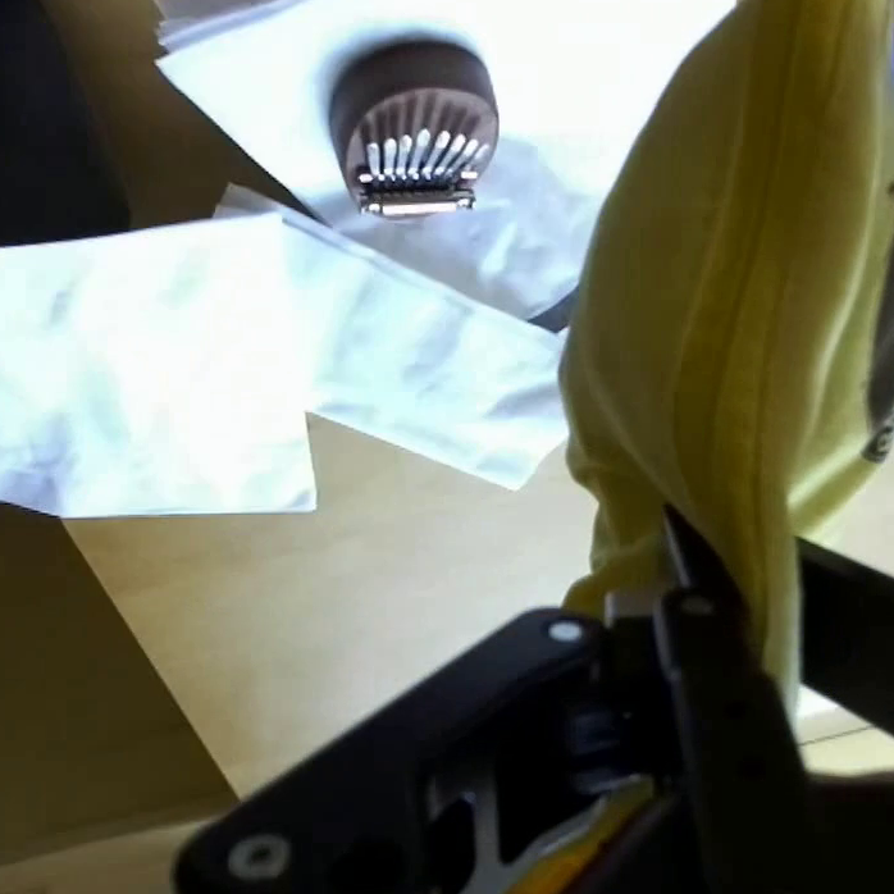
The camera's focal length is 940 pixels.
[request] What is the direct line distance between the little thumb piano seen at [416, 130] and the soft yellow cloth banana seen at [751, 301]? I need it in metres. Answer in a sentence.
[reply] As the crow flies, the little thumb piano seen at [416, 130] to the soft yellow cloth banana seen at [751, 301] is 0.183 meters.
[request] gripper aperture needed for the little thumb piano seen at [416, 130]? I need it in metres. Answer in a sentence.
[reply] The physical width of the little thumb piano seen at [416, 130] comes out to 0.051 meters.
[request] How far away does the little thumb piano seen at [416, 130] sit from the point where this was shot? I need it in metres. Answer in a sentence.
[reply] Relative to the camera, the little thumb piano seen at [416, 130] sits at a depth of 0.286 meters.
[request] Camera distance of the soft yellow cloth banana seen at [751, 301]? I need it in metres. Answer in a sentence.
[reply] The photo places the soft yellow cloth banana seen at [751, 301] at a depth of 0.135 meters.
